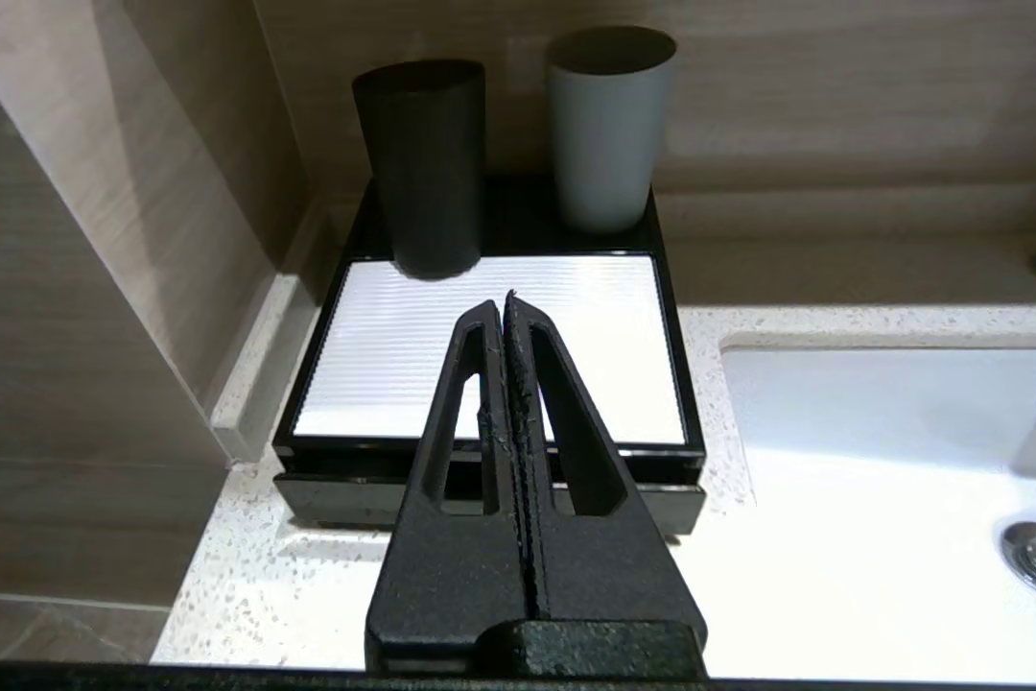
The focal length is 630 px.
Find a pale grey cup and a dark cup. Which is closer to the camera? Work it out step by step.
Pale grey cup: pixel (600, 161), depth ≈ 37.1 cm
Dark cup: pixel (417, 97), depth ≈ 31.9 cm
Depths: 31.9 < 37.1
Closer to the camera: dark cup
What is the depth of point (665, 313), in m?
0.351
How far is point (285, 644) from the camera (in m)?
0.312
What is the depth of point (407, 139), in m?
0.334
